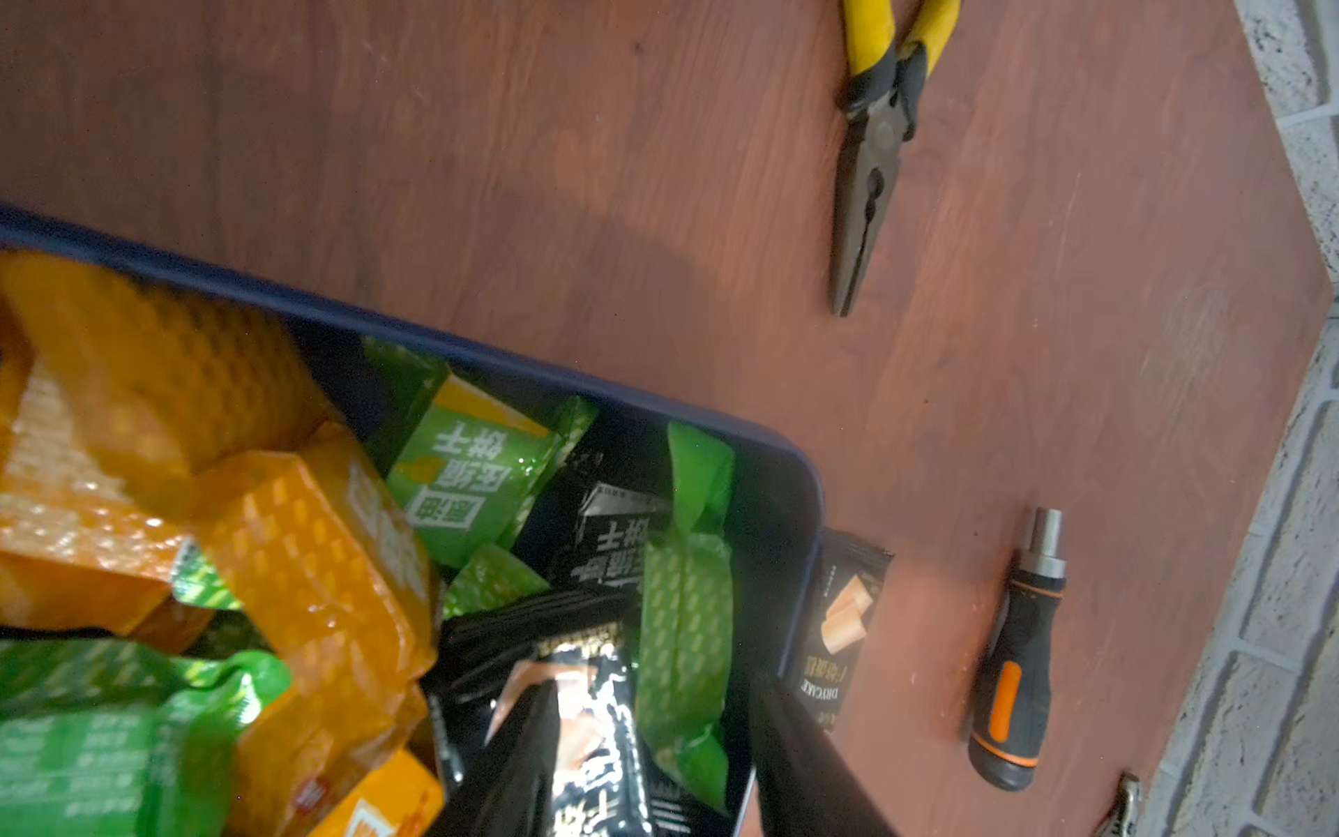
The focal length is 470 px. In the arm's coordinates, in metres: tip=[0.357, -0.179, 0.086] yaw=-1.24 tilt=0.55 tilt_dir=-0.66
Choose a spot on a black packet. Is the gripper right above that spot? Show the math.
Black packet: pixel (586, 725)
Spot straight below the gripper: (612, 620)
Gap right in the image ≈ -0.008 m
Gap up in the image ≈ -0.021 m
Image right, in the arm's axes = (cos(yaw), sin(yaw)) = (cos(-1.24), sin(-1.24)) = (0.325, -0.946)
Image up, in the arm's axes = (-sin(yaw), cos(yaw)) = (0.946, 0.325)
Move = gap right × image right + gap up × image up = -0.008 × (0.325, -0.946) + (-0.021) × (0.946, 0.325) = (-0.022, 0.001) m
Target = tip + move = (0.357, -0.179) + (-0.022, 0.001) = (0.335, -0.178) m
Length of the move = √((-0.022)² + 0.001²) = 0.022 m
Lined up (within 0.02 m)? 0.022 ≥ 0.02, so no
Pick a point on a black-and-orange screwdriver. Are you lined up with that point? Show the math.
Black-and-orange screwdriver: pixel (1015, 653)
Spot straight below the gripper: (612, 620)
Gap right in the image ≈ 0.257 m
Gap up in the image ≈ -0.104 m
Image right, in the arm's axes = (cos(yaw), sin(yaw)) = (cos(-1.24), sin(-1.24)) = (0.325, -0.946)
Image up, in the arm's axes = (-sin(yaw), cos(yaw)) = (0.946, 0.325)
Move = gap right × image right + gap up × image up = 0.257 × (0.325, -0.946) + (-0.104) × (0.946, 0.325) = (-0.015, -0.277) m
Target = tip + move = (0.357, -0.179) + (-0.015, -0.277) = (0.342, -0.456) m
Length of the move = √((-0.015)² + (-0.277)²) = 0.277 m
Lined up (within 0.02 m)? 0.277 ≥ 0.02, so no
